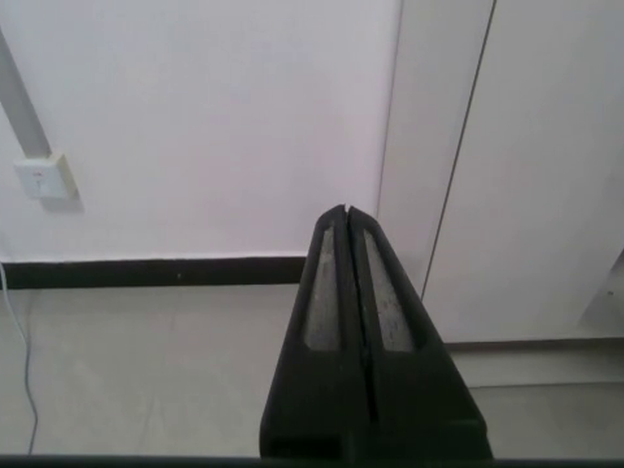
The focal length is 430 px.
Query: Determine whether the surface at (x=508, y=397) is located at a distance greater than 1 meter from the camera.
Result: no
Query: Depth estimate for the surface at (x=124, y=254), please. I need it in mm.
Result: about 755 millimeters
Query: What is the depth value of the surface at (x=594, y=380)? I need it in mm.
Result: about 717 millimeters
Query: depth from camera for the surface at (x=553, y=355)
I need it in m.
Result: about 0.731 meters
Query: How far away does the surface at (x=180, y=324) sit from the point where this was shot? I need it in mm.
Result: about 745 millimeters
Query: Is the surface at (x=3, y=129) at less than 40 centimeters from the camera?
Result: no
